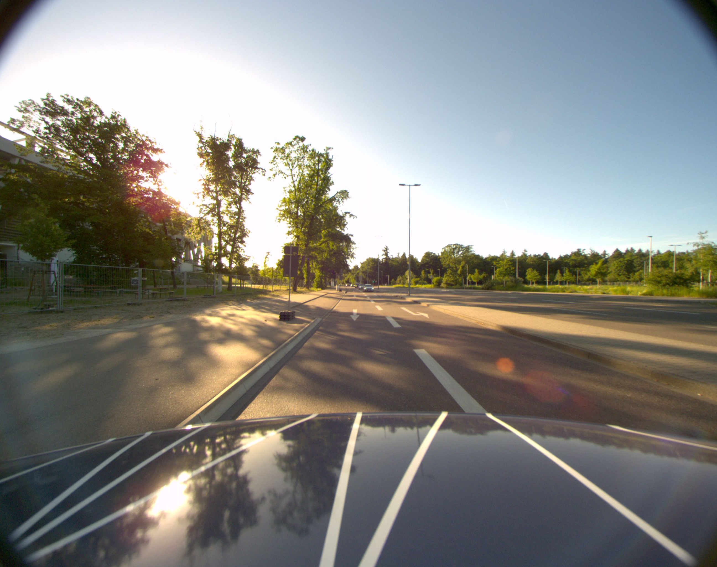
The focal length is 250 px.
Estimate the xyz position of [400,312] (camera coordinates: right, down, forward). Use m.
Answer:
(2.24, 1.45, 13.88)

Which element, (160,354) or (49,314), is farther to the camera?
(49,314)

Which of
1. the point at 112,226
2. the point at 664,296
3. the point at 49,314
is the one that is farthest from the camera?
the point at 112,226

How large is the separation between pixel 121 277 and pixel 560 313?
34952 mm

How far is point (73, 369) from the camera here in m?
4.44

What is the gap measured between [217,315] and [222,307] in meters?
3.76

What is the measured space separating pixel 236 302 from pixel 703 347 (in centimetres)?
2021

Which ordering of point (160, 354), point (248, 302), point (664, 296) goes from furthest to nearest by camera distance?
point (664, 296) → point (248, 302) → point (160, 354)

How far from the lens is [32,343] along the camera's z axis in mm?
6072

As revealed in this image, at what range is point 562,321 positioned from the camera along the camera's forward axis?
9.85 meters

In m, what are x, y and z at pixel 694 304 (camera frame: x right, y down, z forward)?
(20.01, 1.08, 15.06)

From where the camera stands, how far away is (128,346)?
6.00m

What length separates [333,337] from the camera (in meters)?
8.14

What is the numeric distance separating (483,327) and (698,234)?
47.5 m

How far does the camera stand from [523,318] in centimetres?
984

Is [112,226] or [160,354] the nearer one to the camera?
[160,354]

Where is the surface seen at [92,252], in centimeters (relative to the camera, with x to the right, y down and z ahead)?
(-2480, -309, 2332)

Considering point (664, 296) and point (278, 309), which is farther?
point (664, 296)

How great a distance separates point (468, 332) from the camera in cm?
818

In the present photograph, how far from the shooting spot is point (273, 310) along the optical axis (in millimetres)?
14385

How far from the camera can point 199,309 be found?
13.5 meters

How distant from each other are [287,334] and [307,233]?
26979 mm

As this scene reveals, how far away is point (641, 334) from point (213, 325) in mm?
13629
